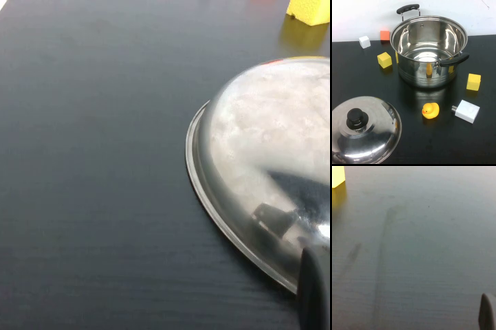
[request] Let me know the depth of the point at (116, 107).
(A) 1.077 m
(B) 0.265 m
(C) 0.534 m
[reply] B
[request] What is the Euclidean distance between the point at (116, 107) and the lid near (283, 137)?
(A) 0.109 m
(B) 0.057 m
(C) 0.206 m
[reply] A
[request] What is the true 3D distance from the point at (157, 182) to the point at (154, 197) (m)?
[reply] 0.011 m.
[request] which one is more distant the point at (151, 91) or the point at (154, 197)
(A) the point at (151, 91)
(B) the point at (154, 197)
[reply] A
